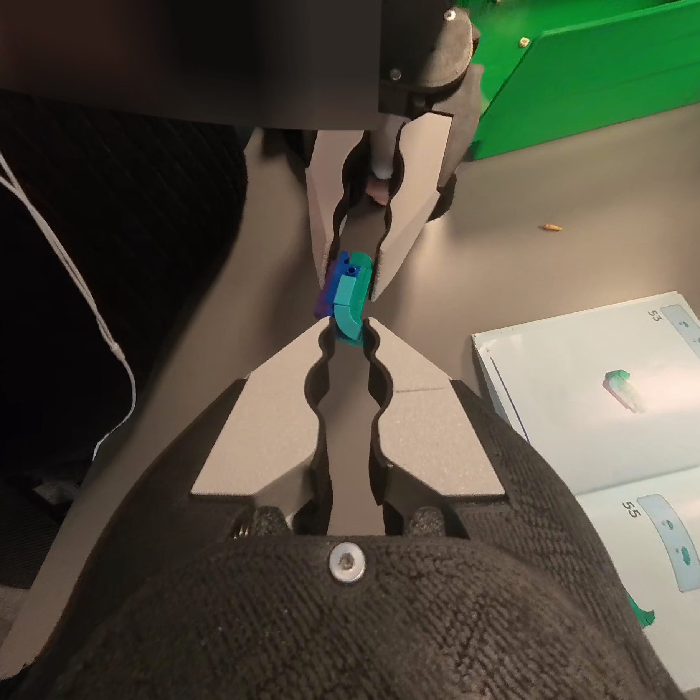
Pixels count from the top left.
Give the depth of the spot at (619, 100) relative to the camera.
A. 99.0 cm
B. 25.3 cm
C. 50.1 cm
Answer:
B. 25.3 cm
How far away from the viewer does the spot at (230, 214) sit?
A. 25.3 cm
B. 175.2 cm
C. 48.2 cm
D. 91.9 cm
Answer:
A. 25.3 cm
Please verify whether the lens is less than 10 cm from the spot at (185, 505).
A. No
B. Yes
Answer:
B. Yes
